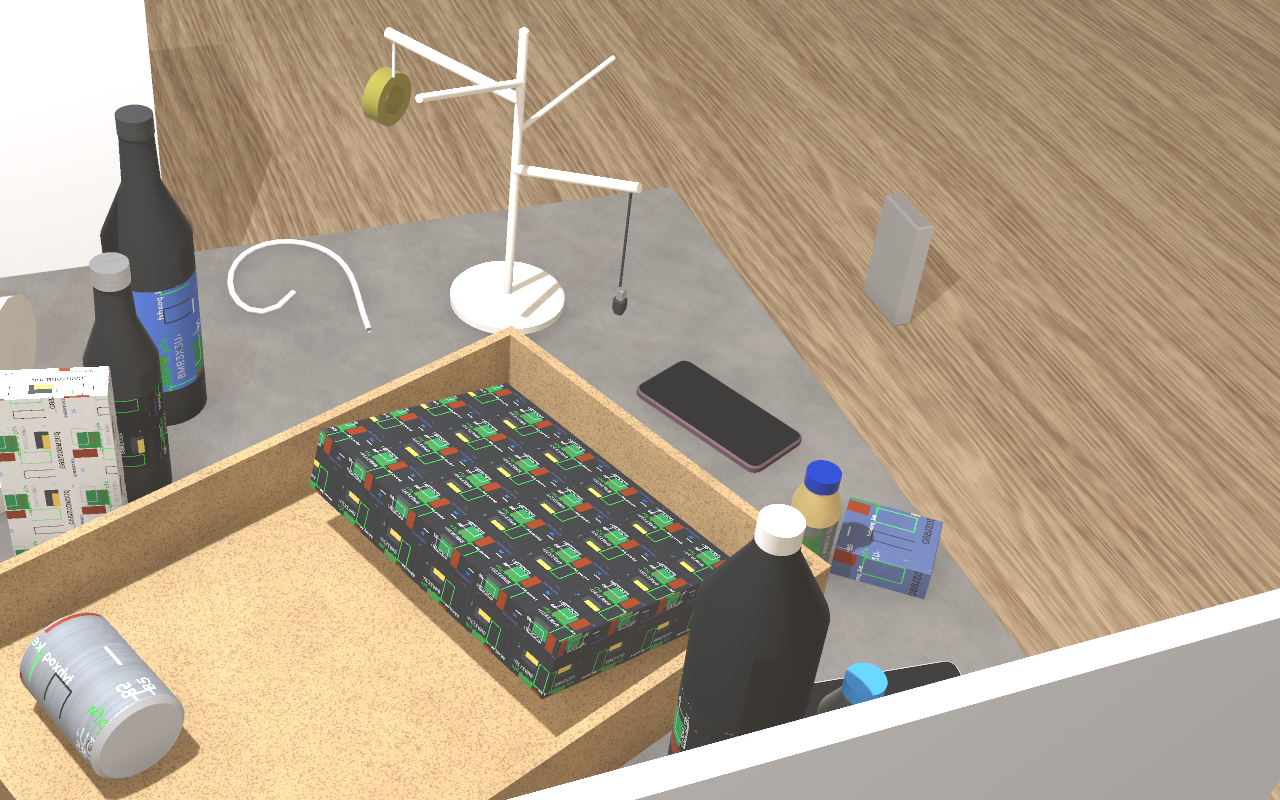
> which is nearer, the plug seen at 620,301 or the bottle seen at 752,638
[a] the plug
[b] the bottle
b
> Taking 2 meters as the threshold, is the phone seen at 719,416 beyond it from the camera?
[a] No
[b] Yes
a
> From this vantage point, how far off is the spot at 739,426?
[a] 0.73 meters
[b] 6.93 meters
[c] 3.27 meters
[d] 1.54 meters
d
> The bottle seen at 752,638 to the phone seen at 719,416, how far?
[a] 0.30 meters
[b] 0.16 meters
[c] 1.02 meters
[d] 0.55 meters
d
